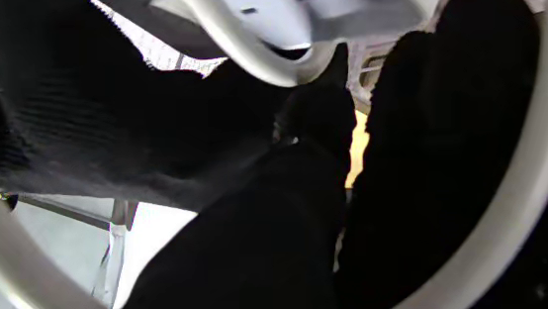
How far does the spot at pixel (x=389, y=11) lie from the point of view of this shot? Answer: 11.8 cm
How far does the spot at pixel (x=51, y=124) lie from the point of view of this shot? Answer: 16.3 cm
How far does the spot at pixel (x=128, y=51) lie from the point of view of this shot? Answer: 16.4 cm
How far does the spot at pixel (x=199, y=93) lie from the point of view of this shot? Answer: 16.3 cm
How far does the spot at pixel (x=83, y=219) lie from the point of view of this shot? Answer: 188.9 cm
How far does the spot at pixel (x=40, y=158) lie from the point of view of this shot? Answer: 17.8 cm
